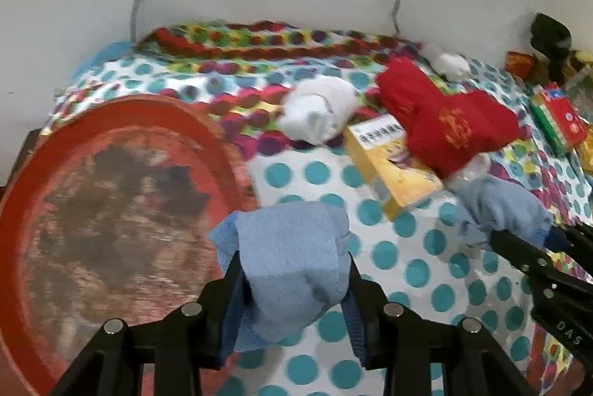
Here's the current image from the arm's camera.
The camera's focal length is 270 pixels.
In order to be centred horizontally, the yellow box at <402, 182> would have to be shifted to the left.
Which way the yellow box at <402, 182> moves to reach the red tray at <100, 228>, left or right in the image: left.
In image terms, the vertical direction the white cloth at <317, 109> must move to reach the red tray at <100, 228> is down.
The white cloth at <317, 109>, compared to the red tray at <100, 228>, appears on the right side in the image.
The yellow box at <402, 182> is the target; the vertical direction the white cloth at <317, 109> needs to travel in the image is down.
